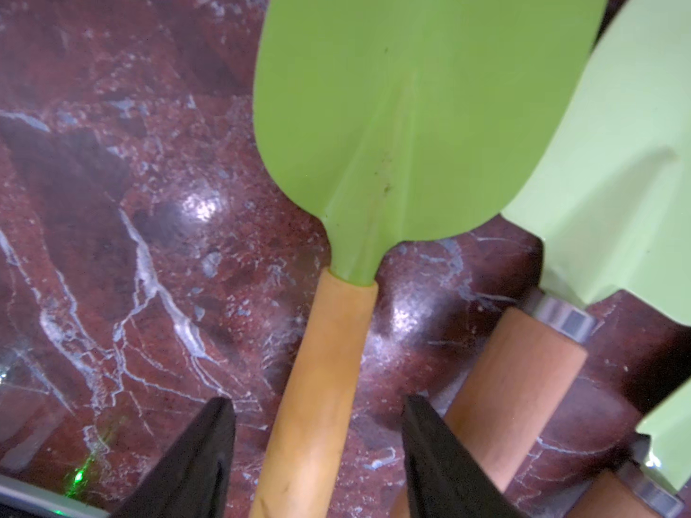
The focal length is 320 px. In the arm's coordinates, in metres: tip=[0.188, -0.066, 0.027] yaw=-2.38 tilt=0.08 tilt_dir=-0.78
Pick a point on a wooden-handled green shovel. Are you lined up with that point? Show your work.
Wooden-handled green shovel: pixel (423, 54)
Going straight down, the gripper lands at: (316, 412)
Error right in the picture: about 0.025 m
Error up in the picture: about 0.090 m
Picture right, in the arm's axes = (cos(yaw), sin(yaw)) = (cos(-2.38), sin(-2.38)) = (-0.724, -0.690)
Picture up, in the arm's axes = (-sin(yaw), cos(yaw)) = (0.690, -0.724)
Move = error right * picture right + error up * picture up = 0.025 * (-0.724, -0.690) + 0.090 * (0.690, -0.724) = (0.044, -0.082) m
Target = tip + move = (0.188, -0.066) + (0.044, -0.082) = (0.232, -0.148) m
Distance to move = sqrt(0.044^2 + (-0.082)^2) = 0.093 m
Lined up (within 0.02 m)? 0.093 >= 0.02, so no
